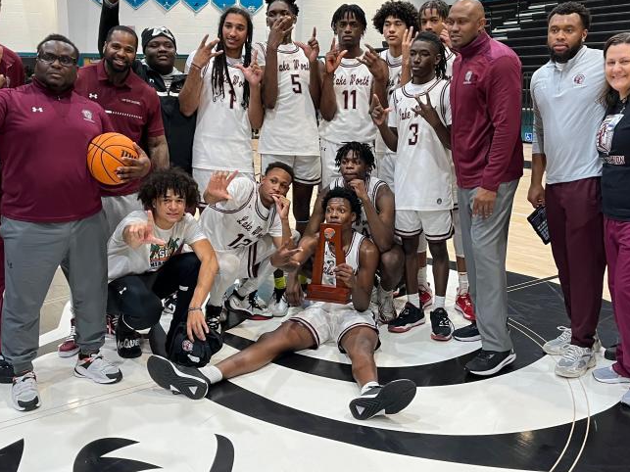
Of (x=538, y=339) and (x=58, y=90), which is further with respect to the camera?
(x=538, y=339)

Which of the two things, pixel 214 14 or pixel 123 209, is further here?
pixel 214 14

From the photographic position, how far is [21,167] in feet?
10.5

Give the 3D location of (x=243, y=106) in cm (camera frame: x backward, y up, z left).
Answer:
(-457, 87, 48)

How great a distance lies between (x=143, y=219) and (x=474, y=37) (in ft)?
6.56

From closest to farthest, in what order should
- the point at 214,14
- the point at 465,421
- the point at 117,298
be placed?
the point at 465,421 < the point at 117,298 < the point at 214,14

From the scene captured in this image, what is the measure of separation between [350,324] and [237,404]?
80 centimetres

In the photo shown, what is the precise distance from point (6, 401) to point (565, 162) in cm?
304

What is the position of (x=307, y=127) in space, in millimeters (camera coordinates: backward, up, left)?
(-4786, 761, 54)

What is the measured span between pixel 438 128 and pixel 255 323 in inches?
68.0

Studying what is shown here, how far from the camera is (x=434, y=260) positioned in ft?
14.2

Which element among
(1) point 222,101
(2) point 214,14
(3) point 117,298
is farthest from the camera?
(2) point 214,14

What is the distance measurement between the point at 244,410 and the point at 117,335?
3.78 feet

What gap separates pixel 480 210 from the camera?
3555mm

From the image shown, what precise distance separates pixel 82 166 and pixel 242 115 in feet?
4.88

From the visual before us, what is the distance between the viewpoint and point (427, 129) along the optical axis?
4135 millimetres

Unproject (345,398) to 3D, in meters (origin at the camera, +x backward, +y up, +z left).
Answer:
(-3.41, -0.81, -0.15)

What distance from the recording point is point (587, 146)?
339cm

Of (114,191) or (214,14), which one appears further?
(214,14)

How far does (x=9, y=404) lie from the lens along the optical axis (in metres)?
3.38

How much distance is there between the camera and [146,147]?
415 cm

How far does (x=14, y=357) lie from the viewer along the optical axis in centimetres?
330

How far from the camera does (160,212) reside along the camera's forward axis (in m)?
3.75
